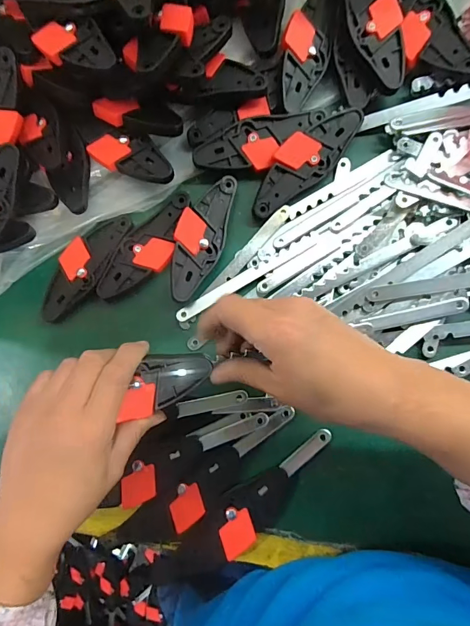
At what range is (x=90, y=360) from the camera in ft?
0.89

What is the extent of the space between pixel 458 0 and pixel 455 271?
244 millimetres

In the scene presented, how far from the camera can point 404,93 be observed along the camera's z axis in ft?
1.31

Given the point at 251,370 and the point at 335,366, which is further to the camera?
the point at 251,370

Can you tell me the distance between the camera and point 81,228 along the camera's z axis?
1.271ft

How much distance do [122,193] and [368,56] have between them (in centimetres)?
25.1

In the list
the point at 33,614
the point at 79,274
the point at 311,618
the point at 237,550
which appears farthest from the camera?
the point at 79,274

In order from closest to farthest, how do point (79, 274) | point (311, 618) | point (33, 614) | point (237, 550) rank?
point (33, 614), point (311, 618), point (237, 550), point (79, 274)

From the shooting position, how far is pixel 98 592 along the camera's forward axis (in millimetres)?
846

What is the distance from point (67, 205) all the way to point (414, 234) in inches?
12.45

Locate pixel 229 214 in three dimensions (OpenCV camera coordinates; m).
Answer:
(-0.007, -0.092, 0.388)

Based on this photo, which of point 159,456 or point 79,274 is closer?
point 159,456

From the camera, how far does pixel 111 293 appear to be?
378mm

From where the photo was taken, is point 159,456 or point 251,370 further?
point 159,456

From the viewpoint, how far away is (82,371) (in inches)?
10.49

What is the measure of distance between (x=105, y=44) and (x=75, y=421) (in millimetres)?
309

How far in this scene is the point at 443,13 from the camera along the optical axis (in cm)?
38.2

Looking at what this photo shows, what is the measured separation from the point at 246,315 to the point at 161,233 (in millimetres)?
179

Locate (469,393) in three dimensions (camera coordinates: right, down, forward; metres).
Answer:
(0.136, 0.048, 0.248)

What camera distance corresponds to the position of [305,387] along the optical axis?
0.790 ft

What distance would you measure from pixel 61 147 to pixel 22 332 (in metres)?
0.18

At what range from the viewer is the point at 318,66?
0.40 metres

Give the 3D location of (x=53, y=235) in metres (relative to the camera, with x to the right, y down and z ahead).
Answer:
(-0.182, -0.076, 0.387)
